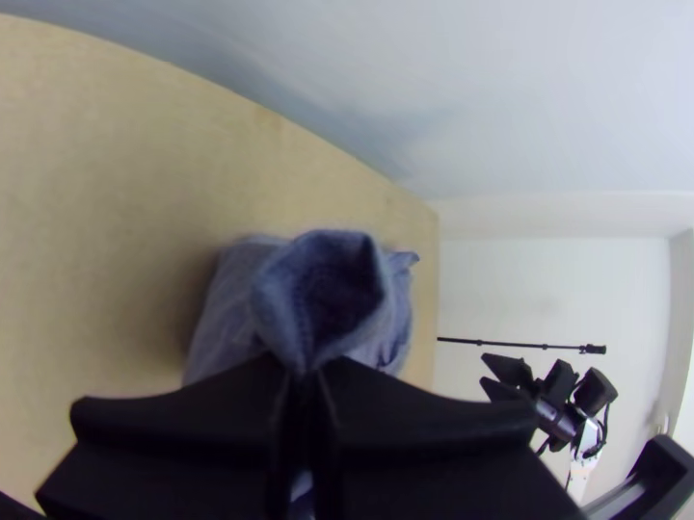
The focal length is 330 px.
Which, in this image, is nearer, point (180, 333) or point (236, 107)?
point (180, 333)

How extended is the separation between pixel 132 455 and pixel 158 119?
0.283 meters

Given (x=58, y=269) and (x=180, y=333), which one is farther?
(x=180, y=333)

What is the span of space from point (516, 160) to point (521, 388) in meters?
0.562

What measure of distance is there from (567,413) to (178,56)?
76.4cm

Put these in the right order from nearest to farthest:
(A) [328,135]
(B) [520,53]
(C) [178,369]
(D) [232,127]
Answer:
(C) [178,369]
(D) [232,127]
(B) [520,53]
(A) [328,135]

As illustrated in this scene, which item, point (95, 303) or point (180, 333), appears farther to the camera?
point (180, 333)

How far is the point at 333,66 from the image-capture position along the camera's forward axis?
432mm

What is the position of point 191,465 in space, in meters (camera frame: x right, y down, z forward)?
(-0.020, 0.028, 0.035)

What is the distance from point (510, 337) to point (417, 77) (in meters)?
1.784

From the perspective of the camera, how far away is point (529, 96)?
46.2 centimetres

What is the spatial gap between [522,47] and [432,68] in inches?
5.76

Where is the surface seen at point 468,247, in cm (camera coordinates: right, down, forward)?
(76.5, -8.2, 198.5)

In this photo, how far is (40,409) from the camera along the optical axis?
0.141 meters

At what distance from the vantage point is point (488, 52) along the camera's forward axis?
1.217 feet

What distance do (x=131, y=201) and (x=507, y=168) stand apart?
869 mm

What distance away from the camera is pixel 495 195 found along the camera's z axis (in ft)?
3.442

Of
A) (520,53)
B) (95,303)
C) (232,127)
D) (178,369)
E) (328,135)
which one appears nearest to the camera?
(95,303)

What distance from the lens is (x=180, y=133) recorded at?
10.06 inches

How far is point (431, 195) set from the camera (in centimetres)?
111.4

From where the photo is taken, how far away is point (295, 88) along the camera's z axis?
48.2 centimetres

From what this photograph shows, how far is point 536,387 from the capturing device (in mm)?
419

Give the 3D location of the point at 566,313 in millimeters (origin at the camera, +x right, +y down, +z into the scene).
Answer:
(1315, 301, 1646)
